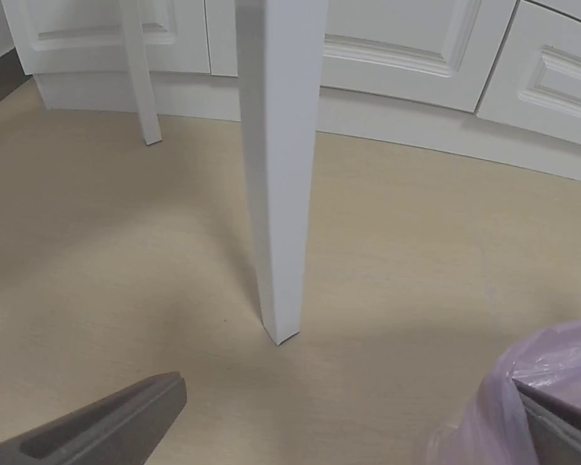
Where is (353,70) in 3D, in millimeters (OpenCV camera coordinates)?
(83, -222, 410)

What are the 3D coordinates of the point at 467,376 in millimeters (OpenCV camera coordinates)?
(166, 140, 269)

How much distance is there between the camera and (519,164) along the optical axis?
18.56 inches

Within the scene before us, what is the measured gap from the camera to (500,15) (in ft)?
1.00

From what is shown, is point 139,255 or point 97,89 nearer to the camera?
point 139,255

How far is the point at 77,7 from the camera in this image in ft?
1.26

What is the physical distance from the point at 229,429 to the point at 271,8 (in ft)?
0.93

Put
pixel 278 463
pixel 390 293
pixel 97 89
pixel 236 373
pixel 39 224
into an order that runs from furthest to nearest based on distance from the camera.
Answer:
pixel 97 89, pixel 39 224, pixel 390 293, pixel 236 373, pixel 278 463

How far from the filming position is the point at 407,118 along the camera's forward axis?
46.0cm

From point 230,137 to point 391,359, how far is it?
38.9 centimetres

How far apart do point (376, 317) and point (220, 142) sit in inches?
13.54

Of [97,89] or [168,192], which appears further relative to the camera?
[97,89]

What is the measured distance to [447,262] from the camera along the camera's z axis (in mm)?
353

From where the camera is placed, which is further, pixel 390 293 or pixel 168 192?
pixel 168 192

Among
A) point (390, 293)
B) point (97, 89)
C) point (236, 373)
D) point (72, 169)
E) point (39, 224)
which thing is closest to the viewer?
point (236, 373)

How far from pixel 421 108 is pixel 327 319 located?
33.9 cm

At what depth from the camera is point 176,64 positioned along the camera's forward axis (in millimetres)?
447

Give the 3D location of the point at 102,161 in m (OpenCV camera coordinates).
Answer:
(-0.287, -0.105, 0.457)

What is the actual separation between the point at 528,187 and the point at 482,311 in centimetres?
27.9

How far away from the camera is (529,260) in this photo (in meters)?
0.35

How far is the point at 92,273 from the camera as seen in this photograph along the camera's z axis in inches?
13.33

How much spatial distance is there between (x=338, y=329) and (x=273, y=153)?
0.22 meters

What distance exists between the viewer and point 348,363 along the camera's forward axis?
283 mm
